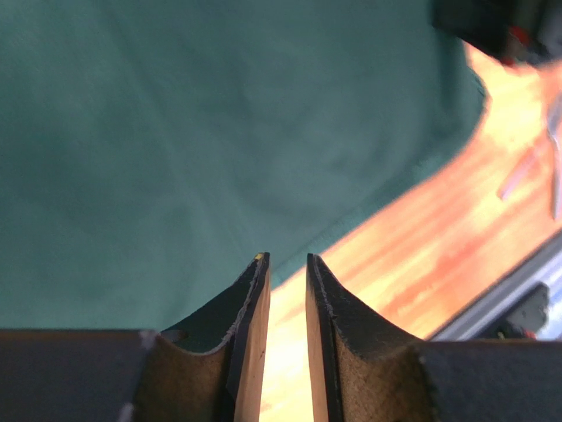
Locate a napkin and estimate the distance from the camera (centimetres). (x=129, y=132), 20 centimeters
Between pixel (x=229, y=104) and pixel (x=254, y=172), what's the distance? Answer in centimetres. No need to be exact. Approximately 4 centimeters
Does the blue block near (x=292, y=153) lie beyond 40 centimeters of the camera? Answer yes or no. Not in the image
